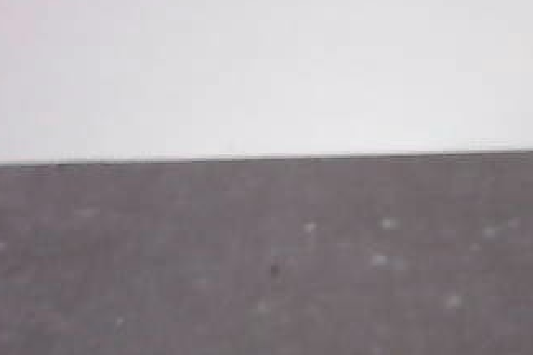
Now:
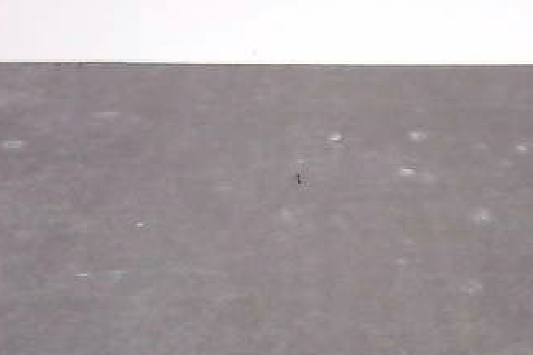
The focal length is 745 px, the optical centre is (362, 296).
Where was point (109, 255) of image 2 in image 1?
[89, 354]
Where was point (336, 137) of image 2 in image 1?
[310, 227]
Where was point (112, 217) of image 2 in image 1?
[92, 316]
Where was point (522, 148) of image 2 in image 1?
[490, 233]
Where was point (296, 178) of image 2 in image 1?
[272, 270]
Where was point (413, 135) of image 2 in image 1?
[385, 223]
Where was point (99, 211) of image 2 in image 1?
[79, 310]
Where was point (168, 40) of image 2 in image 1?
[148, 138]
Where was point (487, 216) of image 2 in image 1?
[458, 301]
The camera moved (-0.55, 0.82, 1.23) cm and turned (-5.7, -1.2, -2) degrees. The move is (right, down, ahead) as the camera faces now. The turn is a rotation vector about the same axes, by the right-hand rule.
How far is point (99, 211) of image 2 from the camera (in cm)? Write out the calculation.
In image 1: (79, 310)
Lens distortion: small
Without the rotation = (79, 310) rotated by (5.7, 1.2, 2) degrees = (97, 226)
Disparity in y = 226 - 211 = 15 px
Pixels from centre = 226 - 296 = -70 px
Depth = (focal length * move down - pixels from centre * move ahead) / disparity = (745 * 0.82 - (-70) * 1.23) / 15 = (610.9 - (-86.1)) / 15 = 697 / 15 = 46.5 cm
